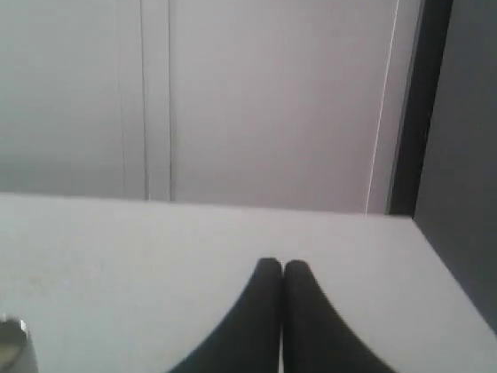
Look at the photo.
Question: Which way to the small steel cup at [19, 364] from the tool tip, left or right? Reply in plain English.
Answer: To center on the small steel cup at [19, 364], the arm must translate left.

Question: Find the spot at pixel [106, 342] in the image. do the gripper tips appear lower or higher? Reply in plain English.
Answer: In the image, the gripper tips appear higher than the spot at pixel [106, 342].

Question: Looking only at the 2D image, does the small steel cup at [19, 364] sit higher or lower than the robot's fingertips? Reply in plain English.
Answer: The small steel cup at [19, 364] is lower in the 2D image.

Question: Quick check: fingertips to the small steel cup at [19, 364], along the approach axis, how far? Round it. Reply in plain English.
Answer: For the fingertips to be even with the small steel cup at [19, 364], the arm must advance 16 cm.

